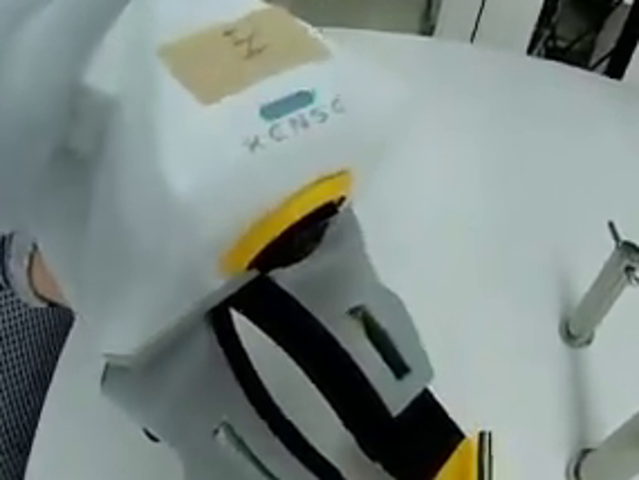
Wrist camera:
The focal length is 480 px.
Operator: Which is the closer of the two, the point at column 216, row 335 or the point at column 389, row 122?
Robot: point at column 389, row 122
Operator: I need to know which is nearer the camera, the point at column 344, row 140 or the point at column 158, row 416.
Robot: point at column 344, row 140
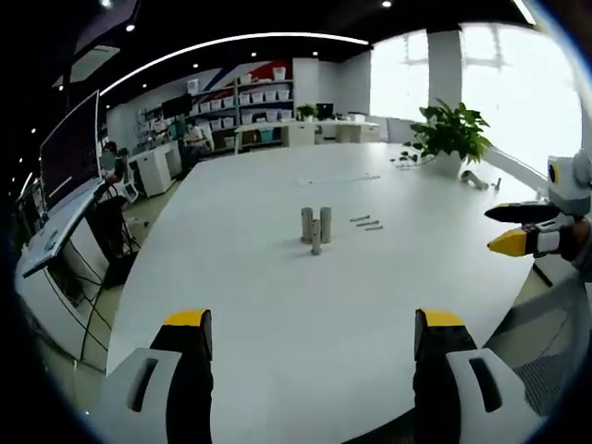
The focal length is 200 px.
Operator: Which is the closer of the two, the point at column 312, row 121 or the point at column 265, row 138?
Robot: point at column 312, row 121
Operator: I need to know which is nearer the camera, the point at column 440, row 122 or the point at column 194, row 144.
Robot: point at column 440, row 122
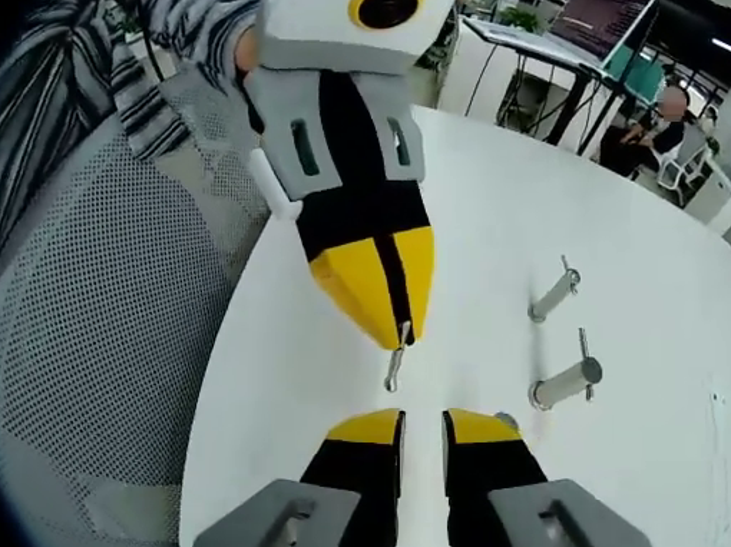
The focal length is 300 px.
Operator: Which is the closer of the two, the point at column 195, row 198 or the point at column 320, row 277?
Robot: point at column 320, row 277
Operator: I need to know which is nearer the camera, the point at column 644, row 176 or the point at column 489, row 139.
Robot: point at column 489, row 139
